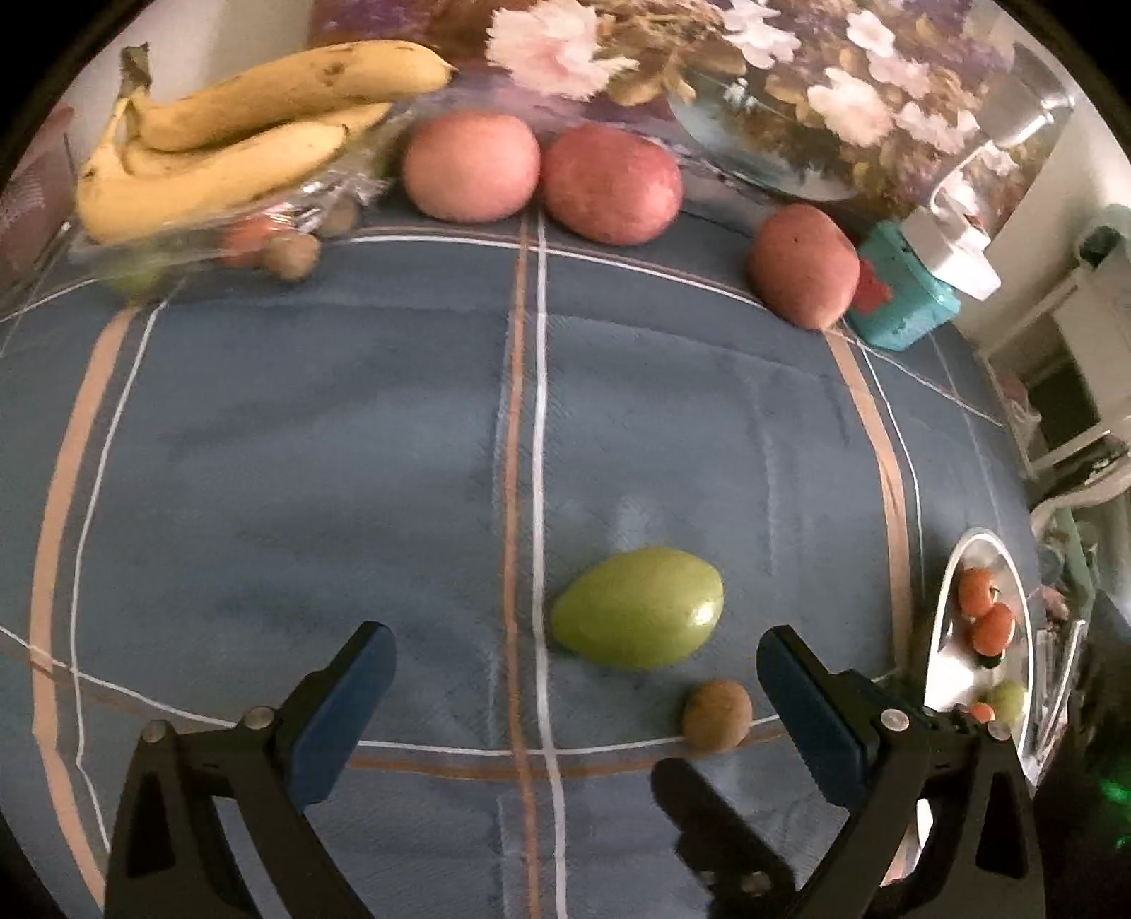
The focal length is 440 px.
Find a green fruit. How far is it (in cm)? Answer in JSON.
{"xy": [642, 611], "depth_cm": 11.6}
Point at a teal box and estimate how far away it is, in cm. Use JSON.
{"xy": [909, 305], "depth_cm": 21.9}
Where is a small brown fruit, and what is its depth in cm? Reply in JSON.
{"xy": [716, 712], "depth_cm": 12.4}
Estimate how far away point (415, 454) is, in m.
0.141
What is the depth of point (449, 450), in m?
0.145
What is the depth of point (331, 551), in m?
0.123
